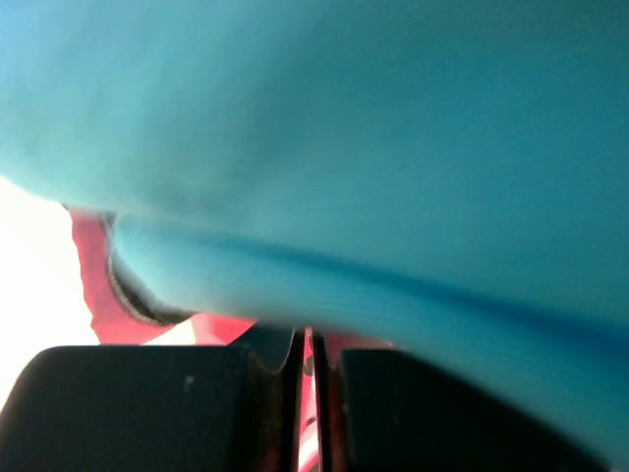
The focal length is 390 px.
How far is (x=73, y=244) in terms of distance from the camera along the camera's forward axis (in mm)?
235

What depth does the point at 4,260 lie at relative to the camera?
0.716ft

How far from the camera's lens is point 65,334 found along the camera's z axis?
0.814 feet

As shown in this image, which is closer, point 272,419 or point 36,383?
point 36,383

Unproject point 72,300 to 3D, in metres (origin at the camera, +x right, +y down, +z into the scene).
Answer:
(-0.156, 0.040, 0.245)

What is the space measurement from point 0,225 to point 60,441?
24.1 cm

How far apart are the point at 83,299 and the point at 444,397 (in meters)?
0.270

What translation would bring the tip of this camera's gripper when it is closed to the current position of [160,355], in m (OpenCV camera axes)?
(-0.011, -0.008, -0.114)

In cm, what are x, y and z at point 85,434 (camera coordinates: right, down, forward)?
(-1.8, 1.6, 3.0)

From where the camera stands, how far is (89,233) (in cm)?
23.9

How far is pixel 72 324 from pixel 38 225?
0.069m

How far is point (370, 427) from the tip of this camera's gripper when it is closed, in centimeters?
11.8

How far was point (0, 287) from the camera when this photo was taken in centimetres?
22.1

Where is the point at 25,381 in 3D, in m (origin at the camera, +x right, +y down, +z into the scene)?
(-0.026, 0.013, 0.034)

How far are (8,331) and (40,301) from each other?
0.024 m

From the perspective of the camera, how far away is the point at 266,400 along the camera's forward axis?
0.047 m

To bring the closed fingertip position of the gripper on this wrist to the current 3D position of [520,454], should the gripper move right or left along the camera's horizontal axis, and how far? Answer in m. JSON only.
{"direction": "right", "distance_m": 0.019}

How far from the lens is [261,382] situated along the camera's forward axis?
4.2 centimetres

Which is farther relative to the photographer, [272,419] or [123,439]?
[272,419]

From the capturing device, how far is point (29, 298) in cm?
23.1

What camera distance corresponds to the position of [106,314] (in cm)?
25.9
